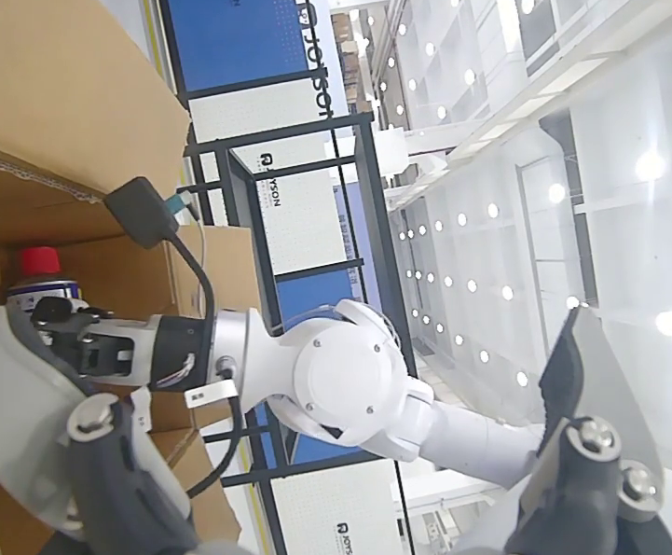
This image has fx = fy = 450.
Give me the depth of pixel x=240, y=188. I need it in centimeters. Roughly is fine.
112 centimeters.
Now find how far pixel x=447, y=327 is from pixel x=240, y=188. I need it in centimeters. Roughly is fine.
635 centimeters.
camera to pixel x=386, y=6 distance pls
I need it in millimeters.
6049 millimeters.
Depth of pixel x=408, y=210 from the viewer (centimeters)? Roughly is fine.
712 centimeters.
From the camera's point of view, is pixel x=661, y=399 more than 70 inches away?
Yep.
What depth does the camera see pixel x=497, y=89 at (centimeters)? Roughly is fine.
540 centimeters.
